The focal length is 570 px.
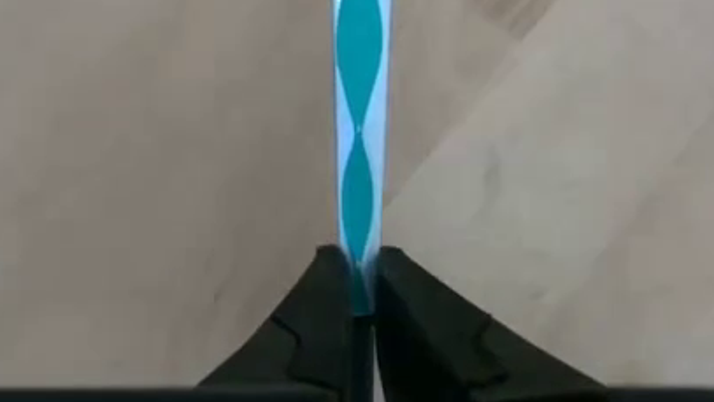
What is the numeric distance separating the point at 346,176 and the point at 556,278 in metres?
0.07

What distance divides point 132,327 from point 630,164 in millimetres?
127

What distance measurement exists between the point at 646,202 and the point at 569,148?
0.074 ft

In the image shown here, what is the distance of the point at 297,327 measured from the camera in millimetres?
72

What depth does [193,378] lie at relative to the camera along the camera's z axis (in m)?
0.13

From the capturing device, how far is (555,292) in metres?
0.14

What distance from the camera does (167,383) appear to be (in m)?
0.13

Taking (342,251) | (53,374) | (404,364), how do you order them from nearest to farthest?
(404,364)
(342,251)
(53,374)

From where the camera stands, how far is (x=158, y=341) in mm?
133

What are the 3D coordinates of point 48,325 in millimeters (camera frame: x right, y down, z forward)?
(-75, 30, 131)

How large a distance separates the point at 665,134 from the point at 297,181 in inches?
3.57

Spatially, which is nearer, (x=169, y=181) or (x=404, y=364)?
(x=404, y=364)

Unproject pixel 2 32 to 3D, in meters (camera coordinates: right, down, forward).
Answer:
(-0.090, -0.043, 0.133)

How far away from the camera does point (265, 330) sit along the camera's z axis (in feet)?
0.23

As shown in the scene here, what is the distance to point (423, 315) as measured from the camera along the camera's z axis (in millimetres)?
77

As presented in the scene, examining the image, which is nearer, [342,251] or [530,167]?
[342,251]

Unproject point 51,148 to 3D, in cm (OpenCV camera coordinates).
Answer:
(-7.6, -1.3, 13.3)

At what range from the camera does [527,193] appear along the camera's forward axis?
0.14 meters

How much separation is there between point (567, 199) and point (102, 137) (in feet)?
0.38

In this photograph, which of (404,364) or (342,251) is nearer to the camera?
(404,364)

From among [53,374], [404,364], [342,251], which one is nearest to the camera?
[404,364]

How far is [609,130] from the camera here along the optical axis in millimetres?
144
